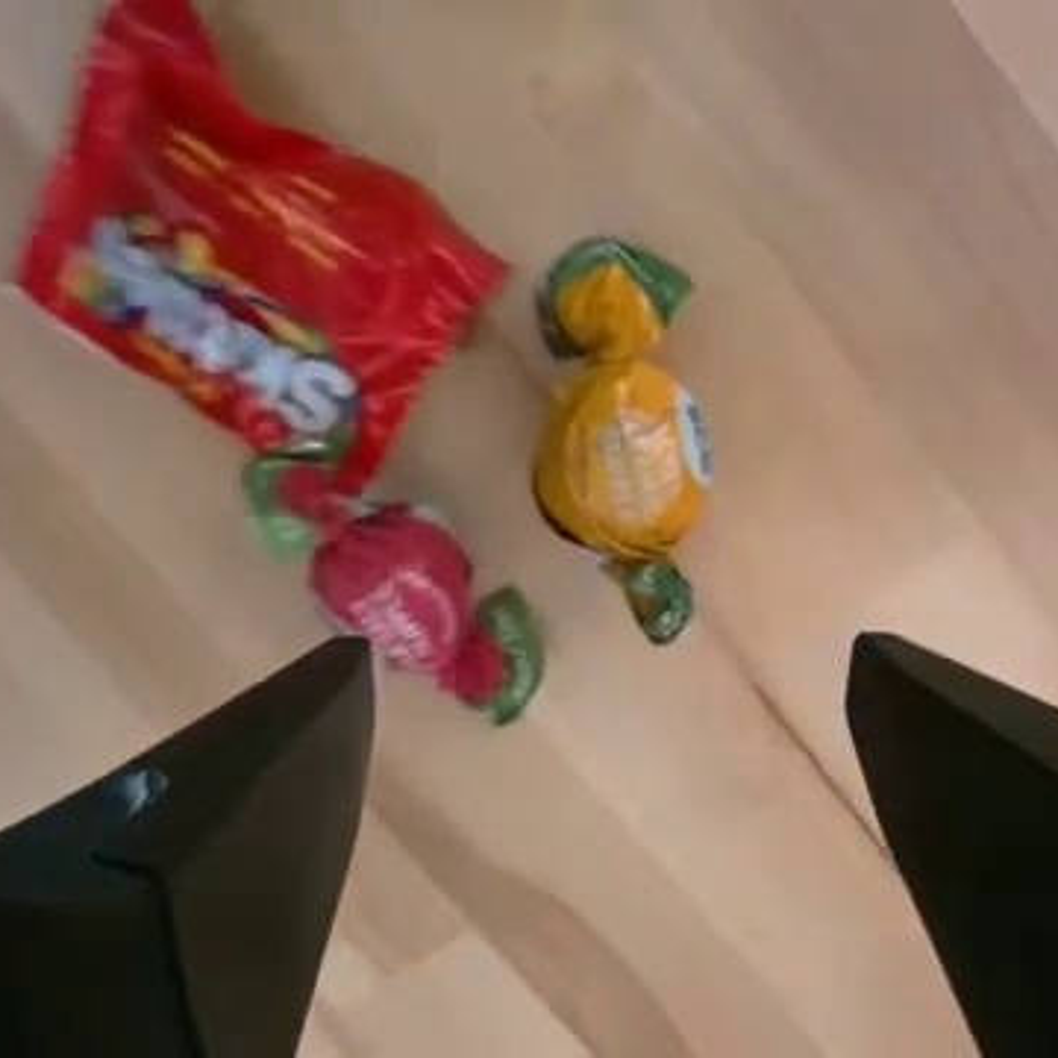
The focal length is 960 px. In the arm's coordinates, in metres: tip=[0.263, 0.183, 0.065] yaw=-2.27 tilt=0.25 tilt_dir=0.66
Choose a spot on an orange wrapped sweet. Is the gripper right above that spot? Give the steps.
Orange wrapped sweet: at (624, 456)
Going straight down, the gripper lands at: (687, 547)
Error right in the picture ≈ -0.010 m
Error up in the picture ≈ 0.015 m
Picture right, in the arm's axes = (cos(yaw), sin(yaw)) = (cos(-2.27), sin(-2.27)) = (-0.644, -0.765)
Picture up, in the arm's axes = (-sin(yaw), cos(yaw)) = (0.765, -0.644)
Move = error right × picture right + error up × picture up = -0.010 × (-0.644, -0.765) + 0.015 × (0.765, -0.644) = (0.018, -0.002) m
New position = tip + move = (0.263, 0.183) + (0.018, -0.002) = (0.281, 0.181) m
Distance to move = √(0.018² + (-0.002)²) = 0.018 m
Lined up (within 0.02 m)? 0.018 < 0.02, so yes
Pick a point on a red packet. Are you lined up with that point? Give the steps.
Red packet: at (242, 251)
Going straight down, the gripper lands at: (687, 547)
Error right in the picture ≈ -0.076 m
Error up in the picture ≈ 0.046 m
Picture right, in the arm's axes = (cos(yaw), sin(yaw)) = (cos(-2.27), sin(-2.27)) = (-0.644, -0.765)
Picture up, in the arm's axes = (-sin(yaw), cos(yaw)) = (0.765, -0.644)
Move = error right × picture right + error up × picture up = -0.076 × (-0.644, -0.765) + 0.046 × (0.765, -0.644) = (0.084, 0.029) m
New position = tip + move = (0.263, 0.183) + (0.084, 0.029) = (0.347, 0.212) m
Distance to move = √(0.084² + 0.029²) = 0.089 m
Lined up (within 0.02 m)? 0.089 ≥ 0.02, so no
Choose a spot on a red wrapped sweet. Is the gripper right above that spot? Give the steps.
Red wrapped sweet: at (398, 589)
Going straight down, the gripper lands at: (687, 547)
Error right in the picture ≈ -0.048 m
Error up in the picture ≈ -0.010 m
Picture right, in the arm's axes = (cos(yaw), sin(yaw)) = (cos(-2.27), sin(-2.27)) = (-0.644, -0.765)
Picture up, in the arm's axes = (-sin(yaw), cos(yaw)) = (0.765, -0.644)
Move = error right × picture right + error up × picture up = -0.048 × (-0.644, -0.765) + (-0.010) × (0.765, -0.644) = (0.023, 0.043) m
New position = tip + move = (0.263, 0.183) + (0.023, 0.043) = (0.286, 0.226) m
Distance to move = √(0.023² + 0.043²) = 0.049 m
Lined up (within 0.02 m)? 0.049 ≥ 0.02, so no
